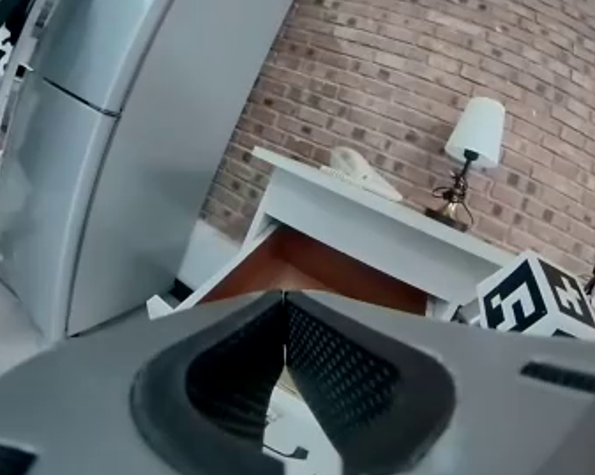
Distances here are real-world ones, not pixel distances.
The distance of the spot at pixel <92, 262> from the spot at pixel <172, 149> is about 371 mm.
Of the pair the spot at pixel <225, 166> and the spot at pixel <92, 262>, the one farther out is the spot at pixel <225, 166>.
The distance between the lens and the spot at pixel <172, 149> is 651 mm.
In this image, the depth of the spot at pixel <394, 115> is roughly 811 mm.
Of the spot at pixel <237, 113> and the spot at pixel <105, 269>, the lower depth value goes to the spot at pixel <105, 269>.
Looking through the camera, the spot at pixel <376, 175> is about 734 mm away.
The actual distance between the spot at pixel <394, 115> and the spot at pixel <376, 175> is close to 264 mm.
